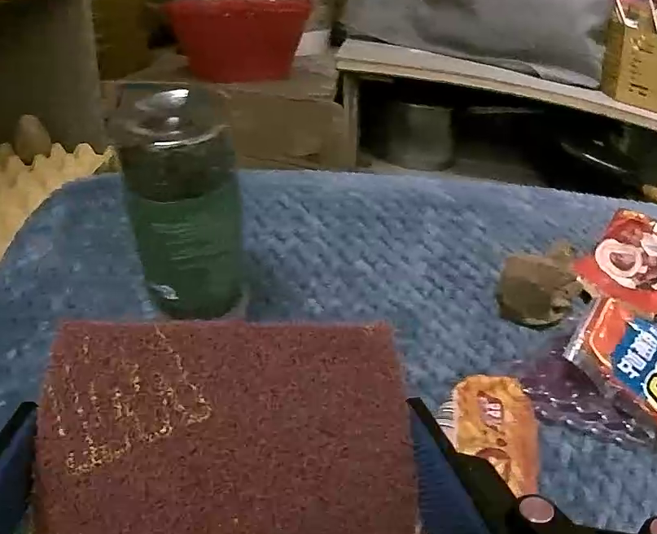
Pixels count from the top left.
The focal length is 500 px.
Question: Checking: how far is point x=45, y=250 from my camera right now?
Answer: about 32.2 centimeters

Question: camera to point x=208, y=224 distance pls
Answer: about 22.0 centimeters

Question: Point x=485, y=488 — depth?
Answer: about 8.3 centimeters

